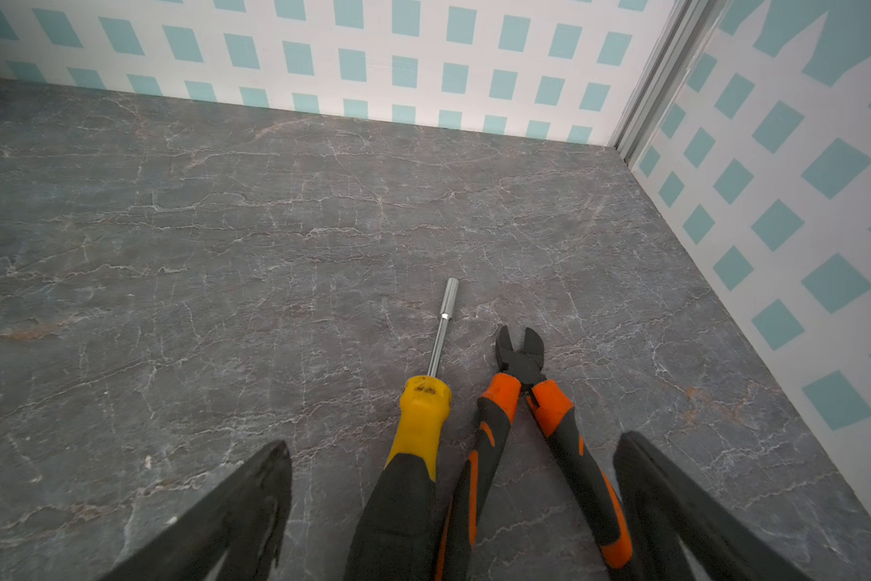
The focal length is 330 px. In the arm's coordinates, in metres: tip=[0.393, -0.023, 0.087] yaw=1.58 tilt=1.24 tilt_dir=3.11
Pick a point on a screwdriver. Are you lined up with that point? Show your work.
Screwdriver: pixel (394, 543)
Spot straight below the gripper: (436, 510)
Error right in the image ≈ -0.015 m
Error up in the image ≈ -0.011 m
Image right, in the arm's axes = (cos(yaw), sin(yaw)) = (cos(1.58), sin(1.58)) = (-0.009, 1.000)
Image up, in the arm's axes = (-sin(yaw), cos(yaw)) = (-1.000, -0.009)
Move = error right × image right + error up × image up = -0.015 × (-0.009, 1.000) + (-0.011) × (-1.000, -0.009) = (0.011, -0.015) m
Goal = tip + move = (0.393, -0.023) + (0.011, -0.015) = (0.404, -0.038) m
Length of the move = √(0.011² + (-0.015)²) = 0.019 m
Lined up (within 0.02 m)? 0.019 < 0.02, so yes
